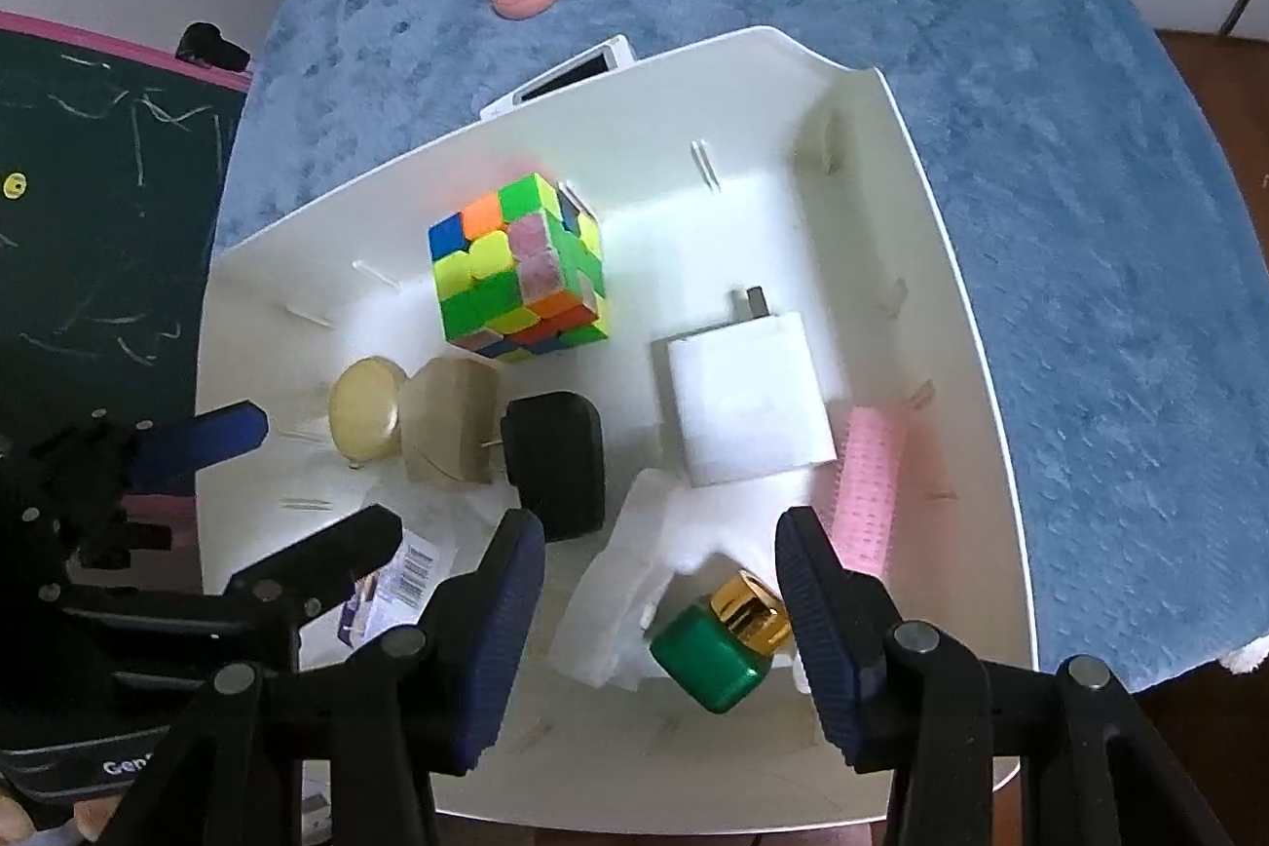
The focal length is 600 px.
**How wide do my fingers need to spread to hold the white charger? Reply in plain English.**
I'd estimate 5.0 centimeters.

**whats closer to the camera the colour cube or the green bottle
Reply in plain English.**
The green bottle, I think.

